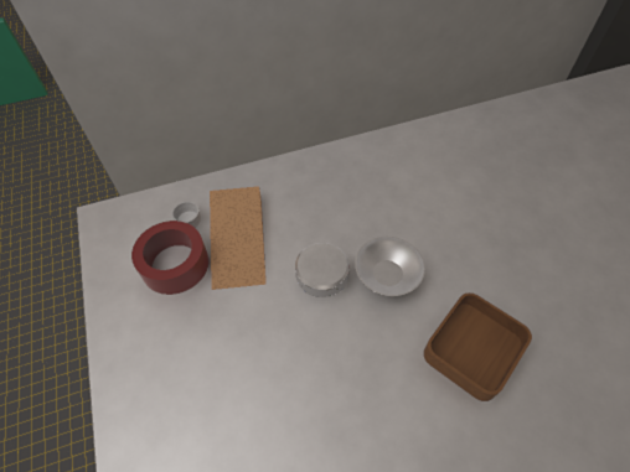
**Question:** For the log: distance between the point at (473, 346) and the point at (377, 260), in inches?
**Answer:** 7.6

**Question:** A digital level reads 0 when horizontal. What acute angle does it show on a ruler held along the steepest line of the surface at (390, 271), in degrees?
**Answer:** 0

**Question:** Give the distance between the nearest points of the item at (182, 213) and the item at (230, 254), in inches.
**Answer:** 0.8

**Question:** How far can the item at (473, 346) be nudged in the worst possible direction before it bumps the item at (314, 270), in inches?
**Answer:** 5.9

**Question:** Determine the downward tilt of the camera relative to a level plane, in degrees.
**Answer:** 55

